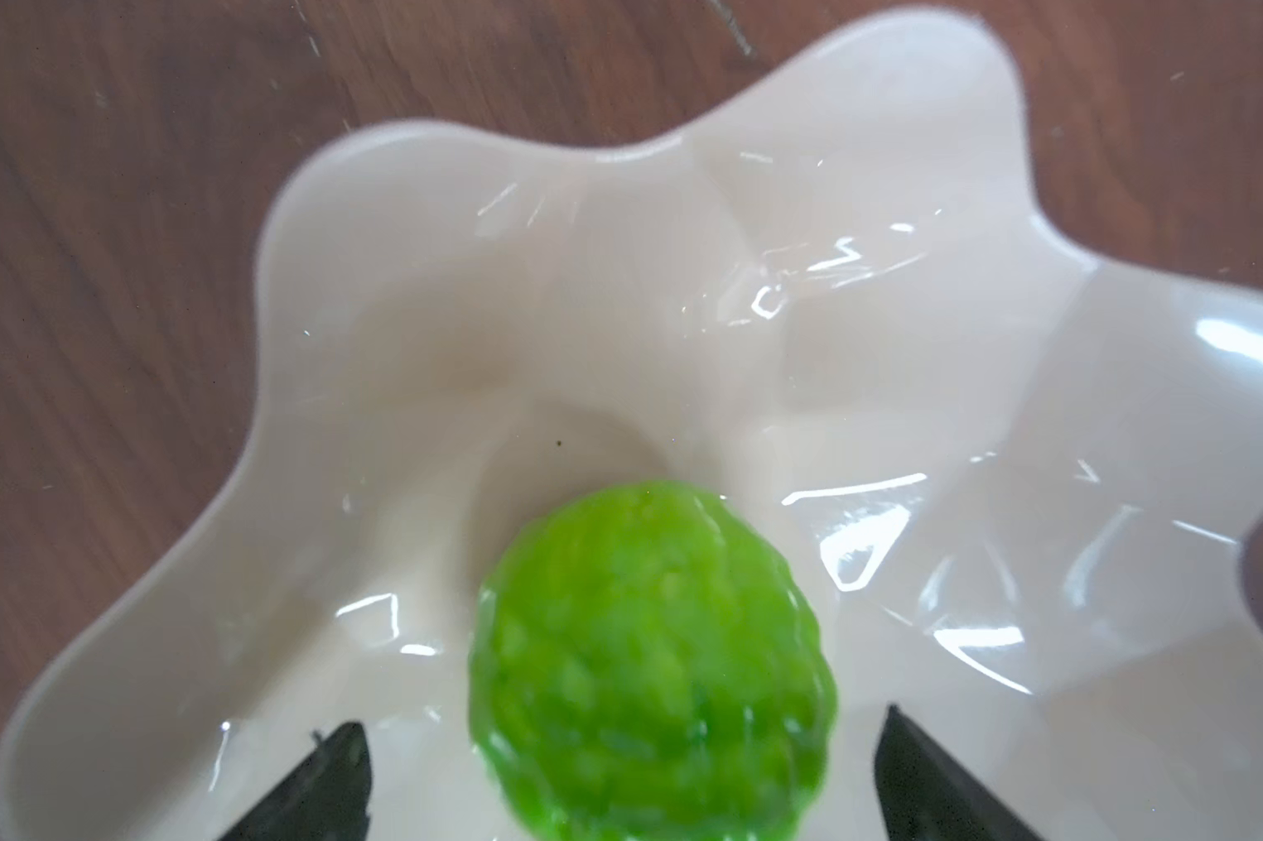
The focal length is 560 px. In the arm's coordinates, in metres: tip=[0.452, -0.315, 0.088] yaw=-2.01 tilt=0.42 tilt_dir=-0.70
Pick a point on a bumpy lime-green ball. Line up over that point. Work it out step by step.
Bumpy lime-green ball: pixel (649, 685)
Where the gripper would land: (623, 747)
Offset right in the picture ≈ 0.004 m
Offset up in the picture ≈ 0.010 m
Picture right, in the arm's axes = (cos(yaw), sin(yaw)) = (cos(-2.01), sin(-2.01)) = (-0.425, -0.905)
Picture up, in the arm's axes = (-sin(yaw), cos(yaw)) = (0.905, -0.425)
Move = offset right × picture right + offset up × picture up = 0.004 × (-0.425, -0.905) + 0.010 × (0.905, -0.425) = (0.007, -0.008) m
New position = tip + move = (0.452, -0.315) + (0.007, -0.008) = (0.459, -0.323) m
Distance to move = √(0.007² + (-0.008)²) = 0.011 m
Lined up to begin with (within 0.02 m)? 0.011 < 0.02, so yes
